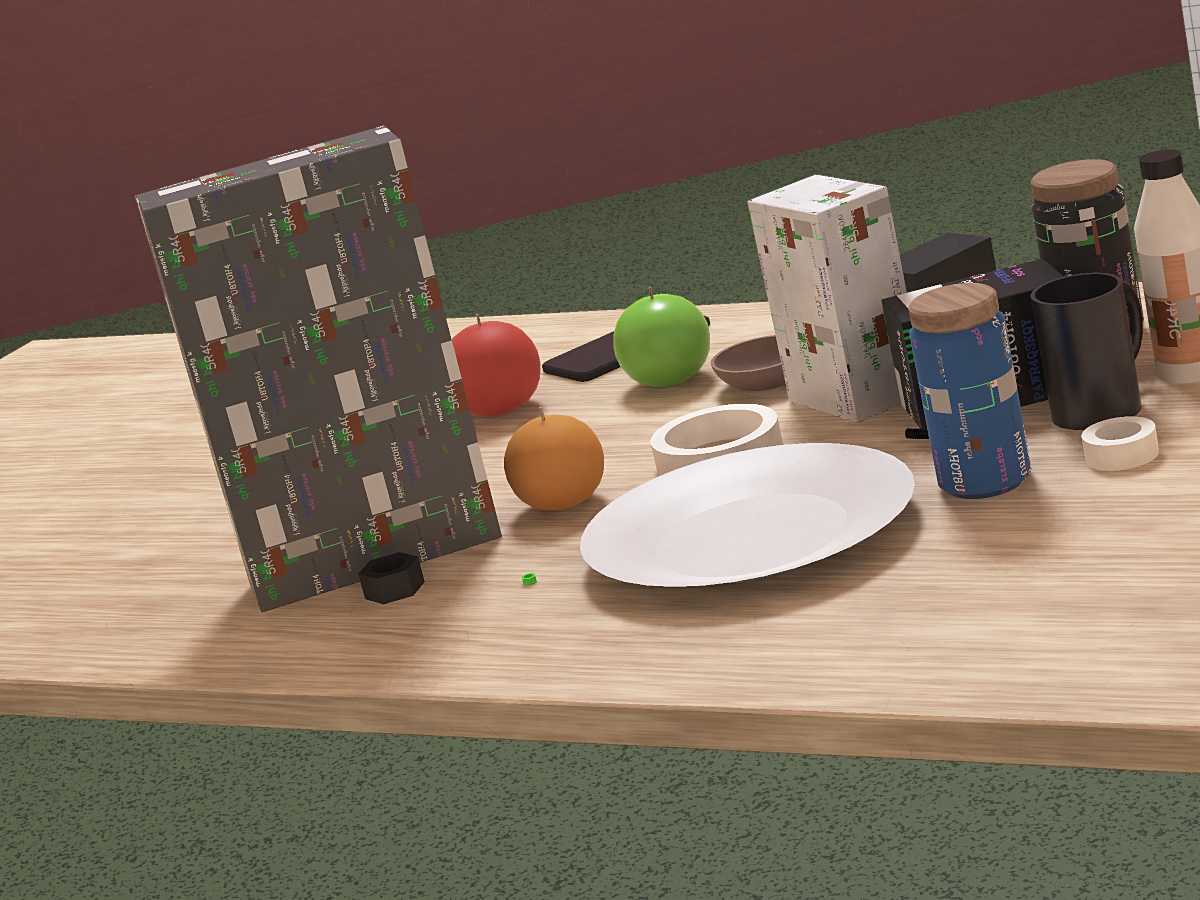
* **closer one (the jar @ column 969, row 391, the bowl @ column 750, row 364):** the jar
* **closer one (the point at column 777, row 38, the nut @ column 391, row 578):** the nut @ column 391, row 578
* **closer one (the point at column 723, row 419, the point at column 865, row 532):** the point at column 865, row 532
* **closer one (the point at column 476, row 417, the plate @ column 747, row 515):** the plate @ column 747, row 515
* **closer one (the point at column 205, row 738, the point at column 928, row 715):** the point at column 928, row 715
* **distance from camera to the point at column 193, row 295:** 1.75 metres
